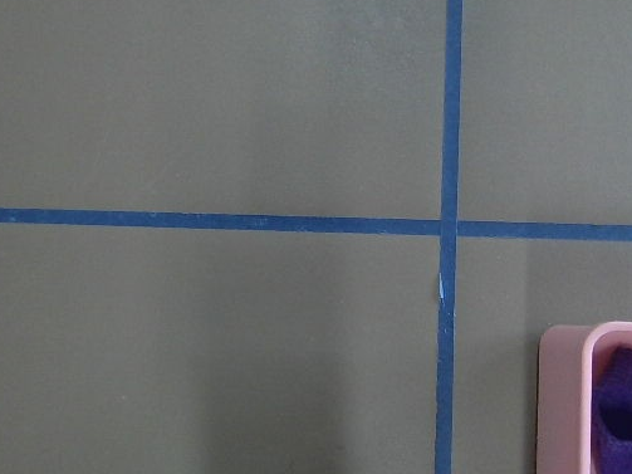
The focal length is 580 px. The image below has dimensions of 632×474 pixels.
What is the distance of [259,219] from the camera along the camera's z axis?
38.1 cm

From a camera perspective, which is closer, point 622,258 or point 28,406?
point 622,258

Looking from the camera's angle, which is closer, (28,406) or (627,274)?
(627,274)

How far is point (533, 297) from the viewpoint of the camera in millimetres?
360

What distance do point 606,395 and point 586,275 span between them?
0.239 feet

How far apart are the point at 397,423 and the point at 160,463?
0.154 m

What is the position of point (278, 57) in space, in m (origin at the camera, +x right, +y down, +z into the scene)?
(-0.025, -0.120, 0.387)

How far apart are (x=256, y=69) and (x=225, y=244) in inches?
4.66

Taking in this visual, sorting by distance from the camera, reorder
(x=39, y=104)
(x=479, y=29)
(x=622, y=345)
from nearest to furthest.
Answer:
(x=622, y=345), (x=479, y=29), (x=39, y=104)

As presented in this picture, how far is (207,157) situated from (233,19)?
0.313 feet

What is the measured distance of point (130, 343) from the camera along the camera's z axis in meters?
0.384

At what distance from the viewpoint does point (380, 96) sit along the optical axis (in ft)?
1.241

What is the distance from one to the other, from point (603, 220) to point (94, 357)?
33.8 centimetres

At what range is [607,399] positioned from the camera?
32.6 centimetres

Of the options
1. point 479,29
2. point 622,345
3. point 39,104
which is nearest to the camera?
point 622,345

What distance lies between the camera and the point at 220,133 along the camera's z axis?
1.271 ft

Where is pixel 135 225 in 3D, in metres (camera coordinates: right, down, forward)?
(-0.120, -0.008, 0.389)

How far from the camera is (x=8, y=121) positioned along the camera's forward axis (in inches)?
15.84

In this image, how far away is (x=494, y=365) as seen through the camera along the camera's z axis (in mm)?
360

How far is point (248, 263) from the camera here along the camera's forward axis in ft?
1.246

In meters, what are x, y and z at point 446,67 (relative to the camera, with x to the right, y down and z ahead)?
(0.085, -0.110, 0.375)

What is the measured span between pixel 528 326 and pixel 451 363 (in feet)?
0.174

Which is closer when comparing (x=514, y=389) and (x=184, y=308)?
(x=514, y=389)
